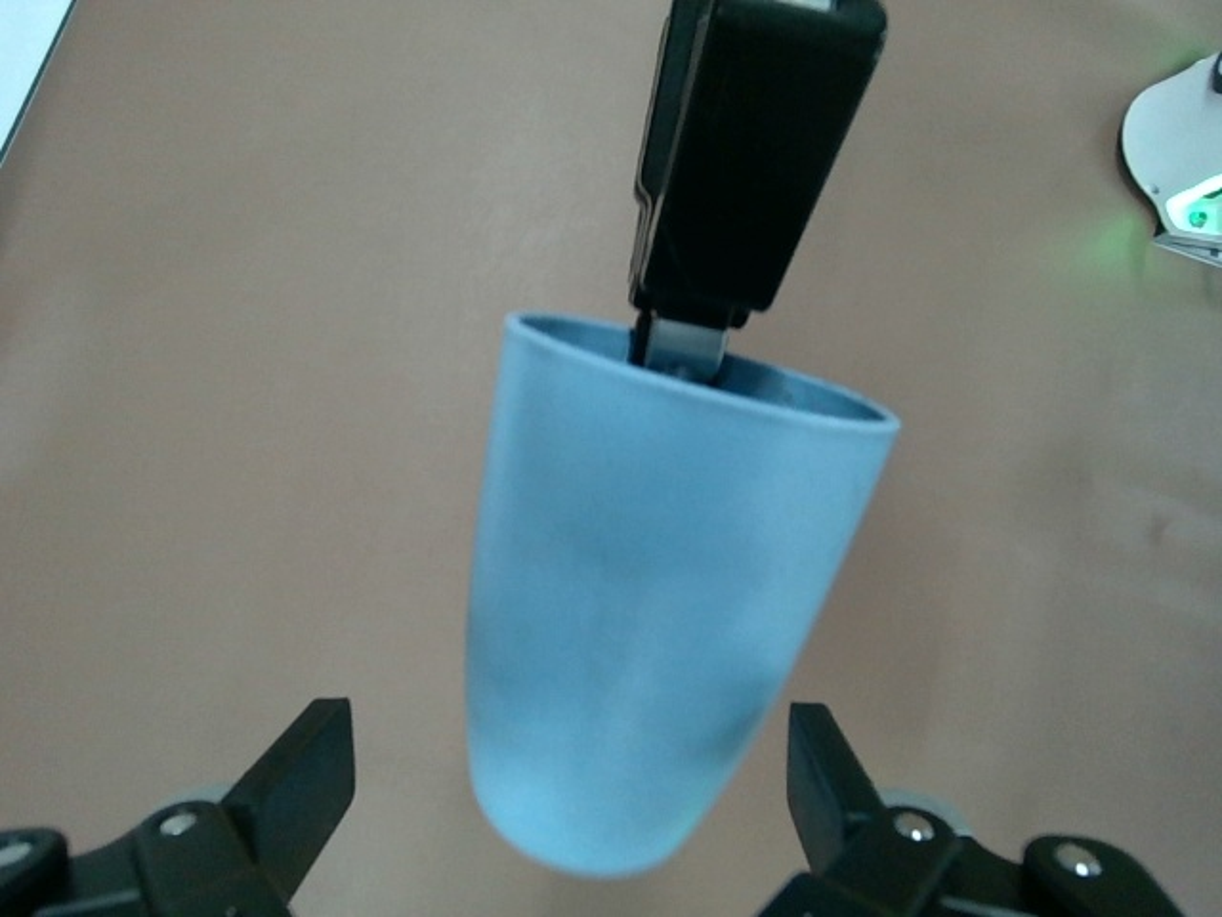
Operator: What's the z-distance of the light-blue cup from the camera in cm?
Robot: I'd say 15.4cm.
Operator: 19cm wide hole, the light-blue cup pass or not
Robot: yes
